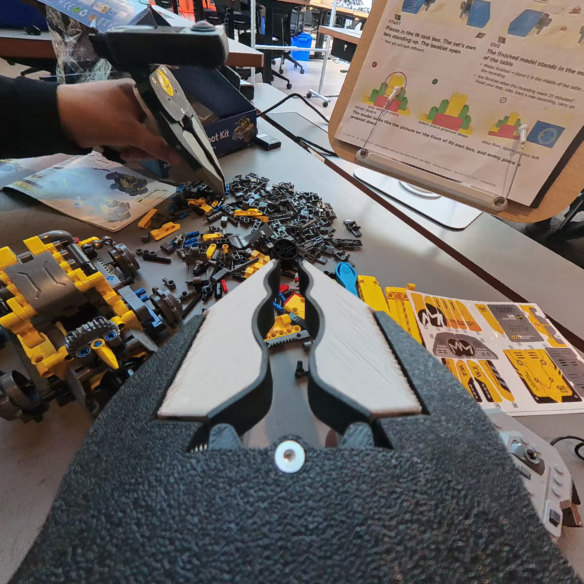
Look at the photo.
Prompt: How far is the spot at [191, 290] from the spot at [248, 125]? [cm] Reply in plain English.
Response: Just about 37.8 centimeters.

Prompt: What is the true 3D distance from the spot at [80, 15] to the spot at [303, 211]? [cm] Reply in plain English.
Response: Just about 35.9 centimeters.

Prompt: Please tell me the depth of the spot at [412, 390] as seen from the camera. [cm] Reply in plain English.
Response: Estimated at 7.0 centimeters.

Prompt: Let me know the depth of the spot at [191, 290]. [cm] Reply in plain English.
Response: Close to 27.9 centimeters.

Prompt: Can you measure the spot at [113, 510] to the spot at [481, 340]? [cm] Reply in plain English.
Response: I get 33.1 centimeters.

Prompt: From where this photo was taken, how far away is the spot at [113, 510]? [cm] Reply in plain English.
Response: I'd say 4.5 centimeters.

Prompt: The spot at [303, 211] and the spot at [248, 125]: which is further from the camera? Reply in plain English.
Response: The spot at [248, 125] is further.

